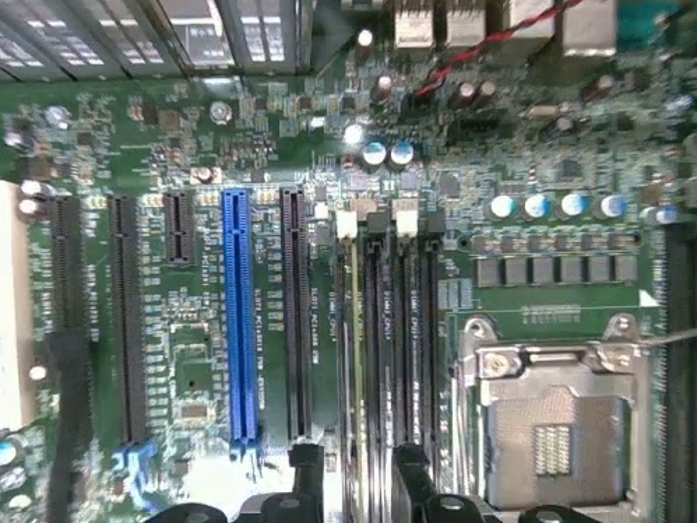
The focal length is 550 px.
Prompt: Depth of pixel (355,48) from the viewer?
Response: 0.202 meters.

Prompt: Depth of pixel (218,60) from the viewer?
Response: 0.189 meters.

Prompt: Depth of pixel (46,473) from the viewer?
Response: 0.196 meters.

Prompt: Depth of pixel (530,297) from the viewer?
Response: 0.210 meters.

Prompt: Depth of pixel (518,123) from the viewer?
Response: 0.211 meters.

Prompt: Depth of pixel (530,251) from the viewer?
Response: 0.210 meters.

